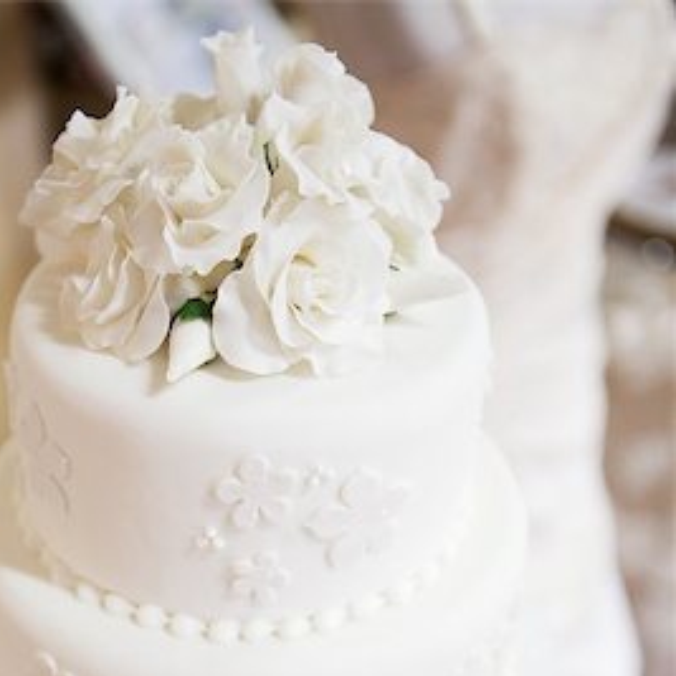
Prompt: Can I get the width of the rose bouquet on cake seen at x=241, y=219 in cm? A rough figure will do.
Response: ~14cm

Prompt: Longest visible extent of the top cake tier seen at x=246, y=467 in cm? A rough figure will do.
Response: ~16cm

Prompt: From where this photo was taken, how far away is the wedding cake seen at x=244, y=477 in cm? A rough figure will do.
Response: ~73cm

